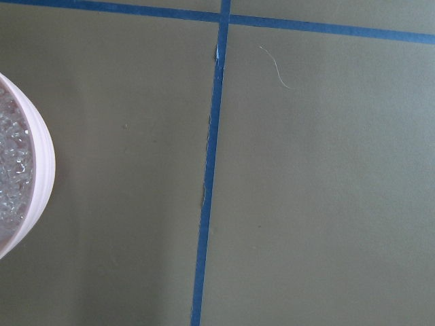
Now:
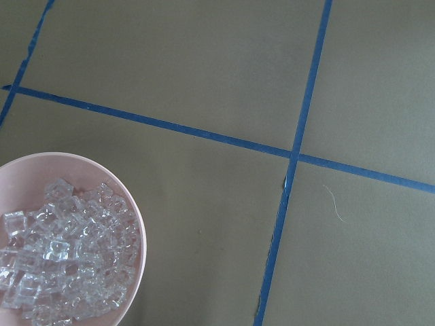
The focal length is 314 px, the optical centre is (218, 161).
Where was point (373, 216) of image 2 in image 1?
[322, 76]
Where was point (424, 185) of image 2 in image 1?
[378, 31]
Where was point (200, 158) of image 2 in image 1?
[110, 38]
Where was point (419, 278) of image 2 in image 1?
[377, 137]
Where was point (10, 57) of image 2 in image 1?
out of view
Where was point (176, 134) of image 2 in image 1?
[75, 12]
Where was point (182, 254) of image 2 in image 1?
[109, 153]
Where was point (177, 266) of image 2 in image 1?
[106, 168]
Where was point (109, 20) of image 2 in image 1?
out of view
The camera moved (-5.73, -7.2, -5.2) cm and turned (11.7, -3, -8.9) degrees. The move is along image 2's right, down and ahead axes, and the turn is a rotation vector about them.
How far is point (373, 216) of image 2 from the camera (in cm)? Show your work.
Match in image 1: (322, 76)
Lens distortion: small
With the camera's turn undone = (322, 76) rotated by (-11.7, 3, 8.9) degrees = (344, 159)
Disparity in y = 159 - 216 = -57 px
Pixels from centre = 159 - 161 = -2 px
Depth = (focal length * move down - pixels from centre * move ahead) / disparity = (314 * (-7.2) - (-2) * (-5.2)) / (-57) = (-2260.8 - 10.4) / (-57) = -2271.2 / (-57) = 39.8 cm
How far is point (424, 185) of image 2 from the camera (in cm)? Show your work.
Match in image 1: (378, 31)
Lens distortion: small
With the camera's turn undone = (378, 31) rotated by (-11.7, 3, 8.9) degrees = (403, 125)
Disparity in y = 125 - 185 = -60 px
Pixels from centre = 125 - 161 = -36 px
Depth = (focal length * move down - pixels from centre * move ahead) / disparity = (314 * (-7.2) - (-36) * (-5.2)) / (-60) = (-2260.8 - 187.2) / (-60) = -2448 / (-60) = 40.8 cm
